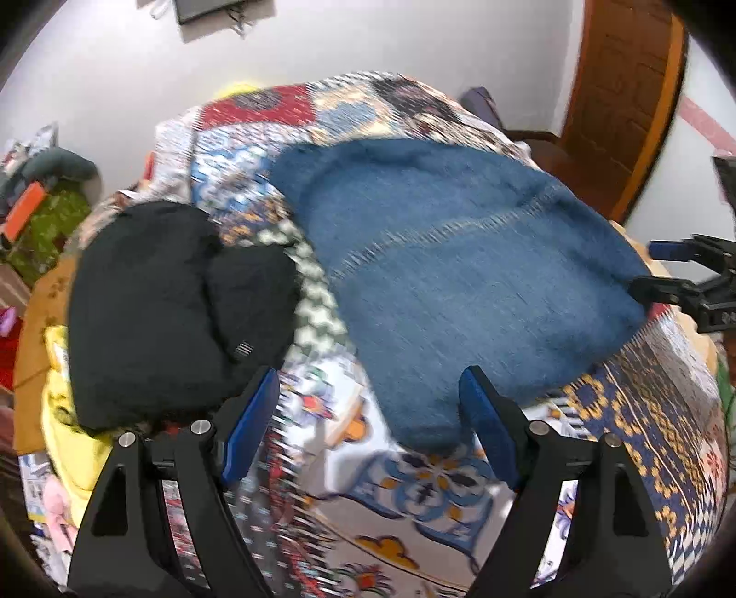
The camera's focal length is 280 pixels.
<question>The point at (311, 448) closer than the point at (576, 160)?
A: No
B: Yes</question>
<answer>B: Yes</answer>
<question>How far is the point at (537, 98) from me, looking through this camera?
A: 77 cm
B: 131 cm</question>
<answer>B: 131 cm</answer>
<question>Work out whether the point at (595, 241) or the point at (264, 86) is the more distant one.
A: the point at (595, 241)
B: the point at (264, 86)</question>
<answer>B: the point at (264, 86)</answer>
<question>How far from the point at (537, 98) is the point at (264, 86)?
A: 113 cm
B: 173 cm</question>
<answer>B: 173 cm</answer>
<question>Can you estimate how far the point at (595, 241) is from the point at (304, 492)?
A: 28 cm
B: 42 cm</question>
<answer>A: 28 cm</answer>
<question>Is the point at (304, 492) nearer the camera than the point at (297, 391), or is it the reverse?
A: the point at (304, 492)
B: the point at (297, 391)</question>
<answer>A: the point at (304, 492)</answer>
